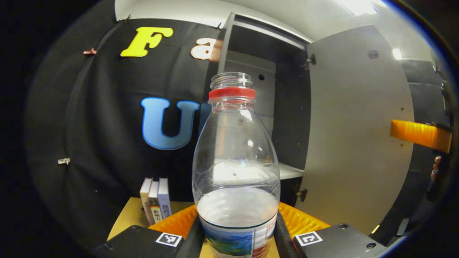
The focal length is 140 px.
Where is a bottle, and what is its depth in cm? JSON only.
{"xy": [236, 172], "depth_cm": 8.0}
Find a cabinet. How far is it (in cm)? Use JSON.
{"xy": [284, 104], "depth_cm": 65.3}
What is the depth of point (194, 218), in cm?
10.0
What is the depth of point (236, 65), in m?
0.662
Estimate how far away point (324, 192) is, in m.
0.379
